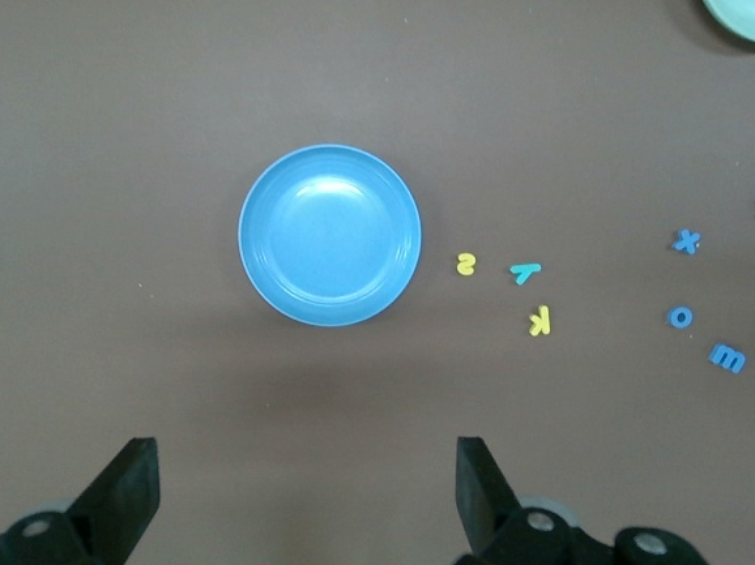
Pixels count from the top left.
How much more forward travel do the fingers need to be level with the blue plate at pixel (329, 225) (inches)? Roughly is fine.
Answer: ~16 inches.
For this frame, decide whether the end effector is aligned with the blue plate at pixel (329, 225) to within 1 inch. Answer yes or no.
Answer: No.
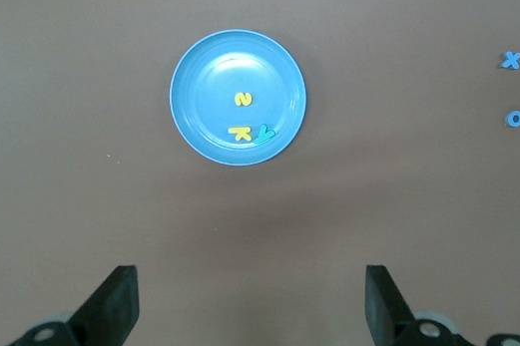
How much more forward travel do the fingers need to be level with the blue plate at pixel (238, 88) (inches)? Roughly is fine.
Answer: ~17 inches.
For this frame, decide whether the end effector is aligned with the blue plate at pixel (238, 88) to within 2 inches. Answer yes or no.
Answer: No.
